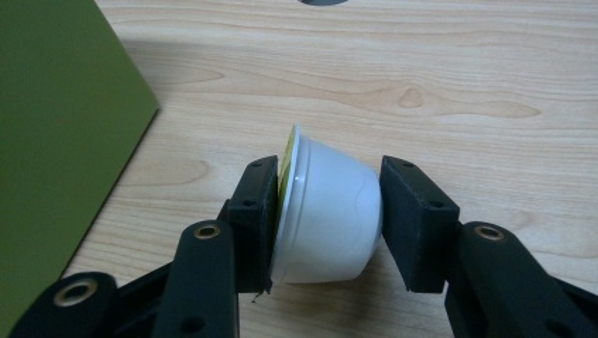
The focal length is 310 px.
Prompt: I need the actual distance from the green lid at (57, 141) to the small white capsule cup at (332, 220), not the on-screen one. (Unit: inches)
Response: 4.1 in

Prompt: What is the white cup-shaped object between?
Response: It is between the two black fingers of my gripper.

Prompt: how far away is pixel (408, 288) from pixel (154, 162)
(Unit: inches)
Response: 4.9 in

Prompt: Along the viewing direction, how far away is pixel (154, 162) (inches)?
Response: 5.8 in

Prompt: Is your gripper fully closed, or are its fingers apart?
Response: It is partly open, with its fingers apart around an object.

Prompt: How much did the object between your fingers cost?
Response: I can't tell from the photo.

